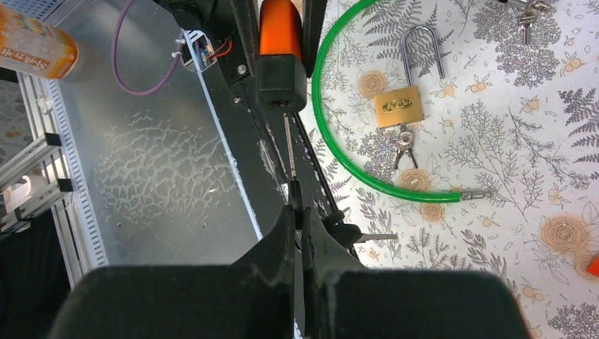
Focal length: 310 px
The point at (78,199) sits 628 mm from the camera.
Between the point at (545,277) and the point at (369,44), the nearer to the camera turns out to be the point at (545,277).
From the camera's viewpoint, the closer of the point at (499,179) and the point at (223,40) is the point at (499,179).
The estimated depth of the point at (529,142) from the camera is 358 mm.
